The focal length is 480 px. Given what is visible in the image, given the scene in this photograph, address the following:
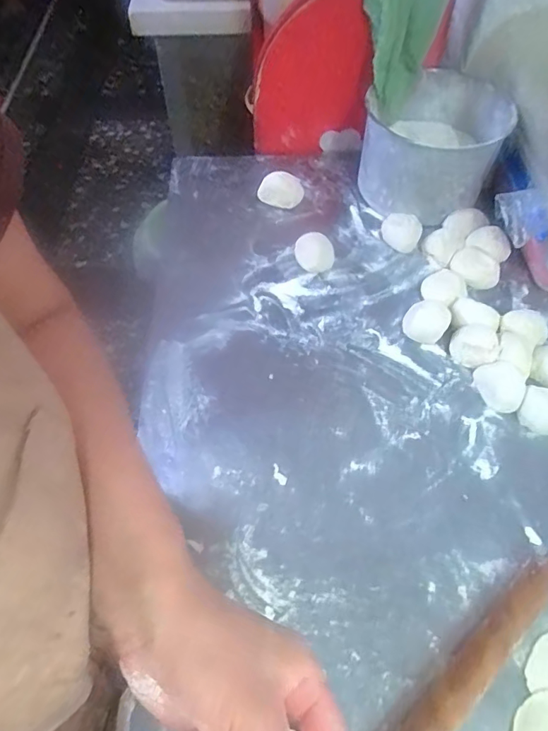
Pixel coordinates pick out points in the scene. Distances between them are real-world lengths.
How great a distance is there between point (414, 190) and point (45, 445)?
2.187 feet

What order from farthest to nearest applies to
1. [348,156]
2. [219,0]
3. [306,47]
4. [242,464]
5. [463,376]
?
[219,0] → [348,156] → [306,47] → [463,376] → [242,464]

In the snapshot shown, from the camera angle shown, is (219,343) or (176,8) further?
(176,8)

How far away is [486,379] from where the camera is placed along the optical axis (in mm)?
601

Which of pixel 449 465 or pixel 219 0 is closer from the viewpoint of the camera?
pixel 449 465

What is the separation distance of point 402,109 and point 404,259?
0.258 m

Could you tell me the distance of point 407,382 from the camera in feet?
2.004

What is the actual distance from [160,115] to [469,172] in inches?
83.55

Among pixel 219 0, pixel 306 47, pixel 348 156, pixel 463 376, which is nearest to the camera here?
pixel 463 376

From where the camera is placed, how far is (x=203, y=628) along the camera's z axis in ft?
0.681

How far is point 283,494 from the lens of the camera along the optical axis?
0.536 metres

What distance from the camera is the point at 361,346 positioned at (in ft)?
2.114

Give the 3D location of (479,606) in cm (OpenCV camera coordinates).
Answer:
(20.1, 23.5, 46.8)

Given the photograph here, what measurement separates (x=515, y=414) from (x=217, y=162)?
65.0cm

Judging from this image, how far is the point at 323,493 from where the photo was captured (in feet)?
1.764

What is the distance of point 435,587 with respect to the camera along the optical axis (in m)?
0.481

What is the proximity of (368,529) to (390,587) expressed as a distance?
0.060 m

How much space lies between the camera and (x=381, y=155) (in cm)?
70.1

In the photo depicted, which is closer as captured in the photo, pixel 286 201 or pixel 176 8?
pixel 286 201

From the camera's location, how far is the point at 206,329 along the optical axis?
658 mm

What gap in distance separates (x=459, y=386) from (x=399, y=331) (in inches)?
4.16

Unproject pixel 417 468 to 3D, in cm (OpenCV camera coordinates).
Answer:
(16.5, 11.8, 55.1)

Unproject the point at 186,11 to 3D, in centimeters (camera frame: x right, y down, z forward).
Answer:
(-20.6, -83.6, 113.4)
